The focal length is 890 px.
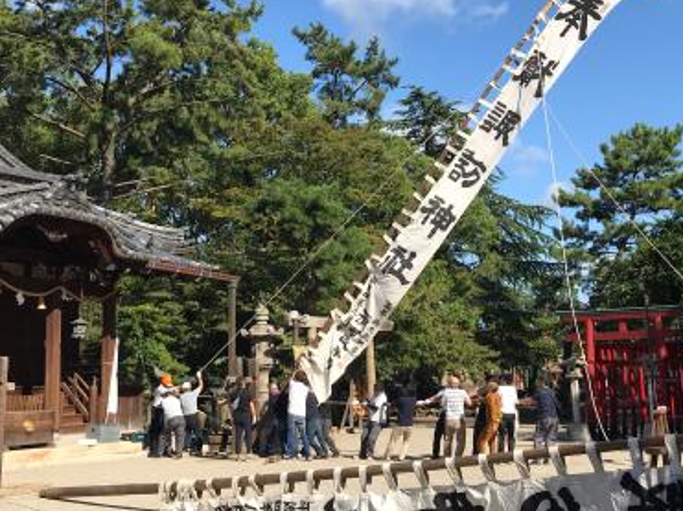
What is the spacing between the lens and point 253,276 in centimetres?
2456

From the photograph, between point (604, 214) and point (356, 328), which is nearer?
point (356, 328)

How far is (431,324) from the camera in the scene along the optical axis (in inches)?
973

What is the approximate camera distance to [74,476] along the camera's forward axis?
43.7 ft

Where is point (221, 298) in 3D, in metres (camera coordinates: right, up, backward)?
(-3.58, -1.27, -26.90)

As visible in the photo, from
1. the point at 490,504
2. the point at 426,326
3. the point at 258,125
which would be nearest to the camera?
the point at 490,504

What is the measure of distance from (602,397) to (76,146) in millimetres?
21868

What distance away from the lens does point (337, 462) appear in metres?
14.1

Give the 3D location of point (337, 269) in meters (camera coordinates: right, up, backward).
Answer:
(-0.09, -0.33, -22.30)

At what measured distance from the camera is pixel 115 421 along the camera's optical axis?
1725cm

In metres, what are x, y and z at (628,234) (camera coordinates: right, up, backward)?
(11.01, 0.82, -33.77)

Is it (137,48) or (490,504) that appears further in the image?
(137,48)

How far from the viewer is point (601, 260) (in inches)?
1351

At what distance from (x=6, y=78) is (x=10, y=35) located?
150 cm

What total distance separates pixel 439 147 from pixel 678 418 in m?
20.1

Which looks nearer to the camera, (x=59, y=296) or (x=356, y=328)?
(x=356, y=328)

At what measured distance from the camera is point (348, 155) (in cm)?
2627

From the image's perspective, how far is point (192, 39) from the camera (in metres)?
31.4

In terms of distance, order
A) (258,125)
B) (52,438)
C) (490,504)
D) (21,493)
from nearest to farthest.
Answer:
(490,504), (21,493), (52,438), (258,125)

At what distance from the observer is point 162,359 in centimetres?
2565

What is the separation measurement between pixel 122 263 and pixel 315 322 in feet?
15.4

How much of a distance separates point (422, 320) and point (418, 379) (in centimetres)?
880

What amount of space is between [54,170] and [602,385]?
22410mm
